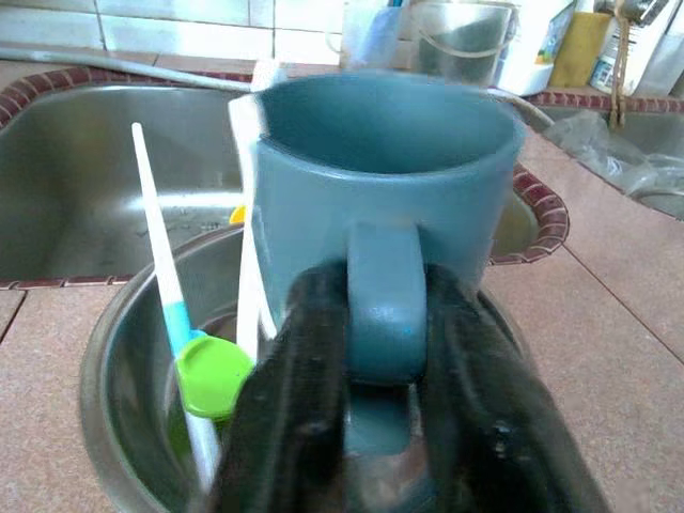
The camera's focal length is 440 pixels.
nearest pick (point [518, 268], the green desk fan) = Not found.
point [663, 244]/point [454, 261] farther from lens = point [663, 244]
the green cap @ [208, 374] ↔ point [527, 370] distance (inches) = 4.1
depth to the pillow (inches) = Can't see any pillow.
